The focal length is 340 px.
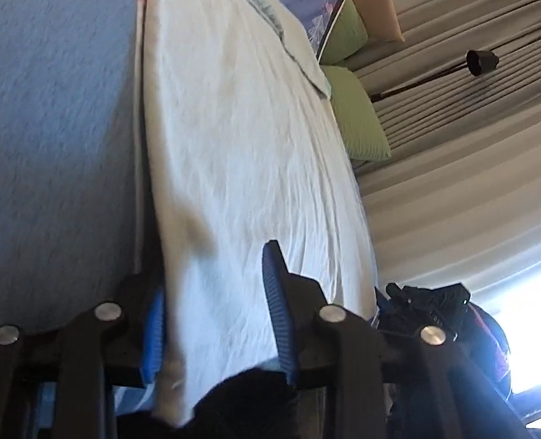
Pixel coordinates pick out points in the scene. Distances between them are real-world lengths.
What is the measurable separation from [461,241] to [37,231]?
1599 mm

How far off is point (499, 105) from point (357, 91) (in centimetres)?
74.9

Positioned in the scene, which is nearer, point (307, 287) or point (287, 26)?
point (307, 287)

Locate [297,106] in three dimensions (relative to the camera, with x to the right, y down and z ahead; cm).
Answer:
(2.8, -10.9, 32.1)

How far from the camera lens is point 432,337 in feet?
0.25

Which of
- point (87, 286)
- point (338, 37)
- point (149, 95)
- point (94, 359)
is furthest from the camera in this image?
point (338, 37)

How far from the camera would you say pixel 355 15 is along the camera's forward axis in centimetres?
149.6

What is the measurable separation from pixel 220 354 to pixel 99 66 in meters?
0.12

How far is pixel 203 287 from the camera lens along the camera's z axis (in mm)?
126

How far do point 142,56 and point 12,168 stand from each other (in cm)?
8.2

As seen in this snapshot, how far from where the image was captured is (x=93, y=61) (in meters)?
0.10

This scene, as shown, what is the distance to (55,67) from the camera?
84 millimetres

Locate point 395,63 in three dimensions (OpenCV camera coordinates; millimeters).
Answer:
(729, -831, 1675)

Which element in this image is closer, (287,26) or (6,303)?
(6,303)

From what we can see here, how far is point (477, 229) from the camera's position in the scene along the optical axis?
1.34m

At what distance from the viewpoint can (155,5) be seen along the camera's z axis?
137 mm

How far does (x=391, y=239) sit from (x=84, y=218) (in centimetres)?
157.1

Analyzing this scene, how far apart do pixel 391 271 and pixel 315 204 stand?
135.5 cm

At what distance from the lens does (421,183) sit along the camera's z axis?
59.37 inches

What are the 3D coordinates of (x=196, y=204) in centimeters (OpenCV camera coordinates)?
(-2.9, -0.6, 13.1)

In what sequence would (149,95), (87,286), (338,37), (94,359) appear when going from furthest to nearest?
(338,37) → (149,95) → (87,286) → (94,359)

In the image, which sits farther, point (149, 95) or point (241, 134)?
point (241, 134)

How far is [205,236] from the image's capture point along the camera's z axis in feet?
0.44
